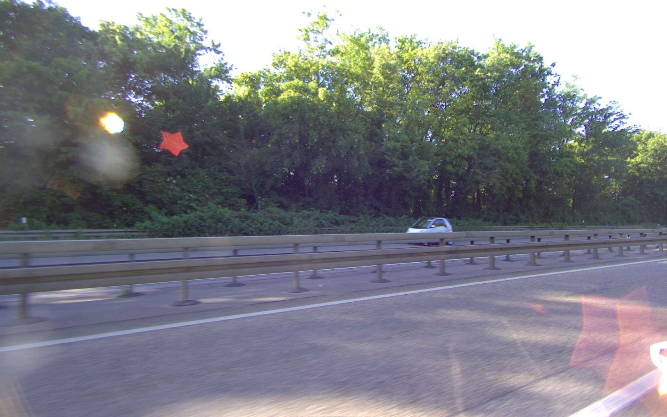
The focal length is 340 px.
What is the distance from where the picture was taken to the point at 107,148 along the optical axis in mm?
18732

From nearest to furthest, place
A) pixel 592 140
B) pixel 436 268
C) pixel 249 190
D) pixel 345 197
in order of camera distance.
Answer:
pixel 436 268 < pixel 249 190 < pixel 345 197 < pixel 592 140

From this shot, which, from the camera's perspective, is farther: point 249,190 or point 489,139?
point 489,139

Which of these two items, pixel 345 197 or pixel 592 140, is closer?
pixel 345 197

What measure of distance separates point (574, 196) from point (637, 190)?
46.8 feet

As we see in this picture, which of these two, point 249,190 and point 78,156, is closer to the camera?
point 78,156

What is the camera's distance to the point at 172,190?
20.1 metres

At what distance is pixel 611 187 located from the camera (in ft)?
177

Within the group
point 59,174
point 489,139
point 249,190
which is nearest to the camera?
point 59,174

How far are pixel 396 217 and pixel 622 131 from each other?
1546 inches

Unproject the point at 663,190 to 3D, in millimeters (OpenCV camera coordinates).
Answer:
(46789, -2832, 48931)

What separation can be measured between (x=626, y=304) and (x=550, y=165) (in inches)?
1344

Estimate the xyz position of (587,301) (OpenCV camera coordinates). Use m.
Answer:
(4.25, 1.47, 5.79)

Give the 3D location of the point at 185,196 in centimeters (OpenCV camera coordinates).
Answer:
(-910, -87, 2063)

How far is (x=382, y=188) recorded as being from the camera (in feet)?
94.4

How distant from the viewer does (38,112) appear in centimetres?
1646

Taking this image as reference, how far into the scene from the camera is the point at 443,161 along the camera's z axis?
32.1 meters

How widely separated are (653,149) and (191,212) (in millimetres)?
63763

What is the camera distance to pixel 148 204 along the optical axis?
20408 millimetres

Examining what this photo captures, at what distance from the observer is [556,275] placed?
26.4 ft

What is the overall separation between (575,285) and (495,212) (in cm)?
3216

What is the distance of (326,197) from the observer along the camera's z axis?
2602cm

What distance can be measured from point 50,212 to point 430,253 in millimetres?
20536
